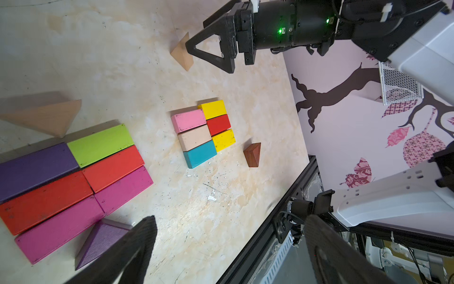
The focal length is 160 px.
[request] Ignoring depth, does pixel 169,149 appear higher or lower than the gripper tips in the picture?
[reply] higher
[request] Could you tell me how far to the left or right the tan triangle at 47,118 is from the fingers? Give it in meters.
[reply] left: 0.177 meters
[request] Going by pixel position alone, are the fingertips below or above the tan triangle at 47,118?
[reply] below
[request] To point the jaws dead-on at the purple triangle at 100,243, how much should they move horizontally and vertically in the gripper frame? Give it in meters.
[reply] left: 0.137 meters; down: 0.084 meters
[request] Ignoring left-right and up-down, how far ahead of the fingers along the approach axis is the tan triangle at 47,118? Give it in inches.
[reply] approx. 3.3 inches
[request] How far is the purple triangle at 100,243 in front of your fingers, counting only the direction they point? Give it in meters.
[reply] approx. 0.040 meters
